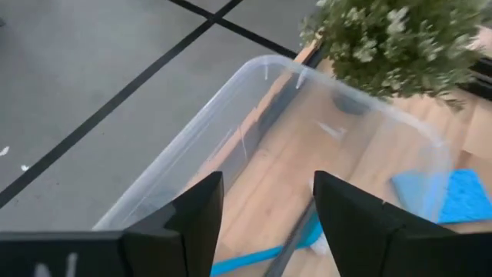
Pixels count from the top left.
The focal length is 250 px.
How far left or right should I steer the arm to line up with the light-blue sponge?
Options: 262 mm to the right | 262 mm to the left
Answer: 262 mm to the right
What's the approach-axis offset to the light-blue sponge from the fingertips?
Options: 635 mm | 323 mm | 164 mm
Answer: 164 mm
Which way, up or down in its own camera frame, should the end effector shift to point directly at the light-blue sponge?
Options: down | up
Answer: down
